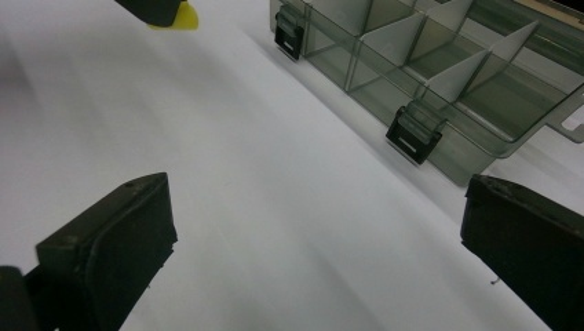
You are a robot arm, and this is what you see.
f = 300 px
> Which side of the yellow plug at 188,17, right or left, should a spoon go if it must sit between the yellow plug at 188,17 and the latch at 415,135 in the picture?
right
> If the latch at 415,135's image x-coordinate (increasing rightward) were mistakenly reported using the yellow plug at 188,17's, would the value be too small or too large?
too small
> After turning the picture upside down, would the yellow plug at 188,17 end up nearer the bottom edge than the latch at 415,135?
yes
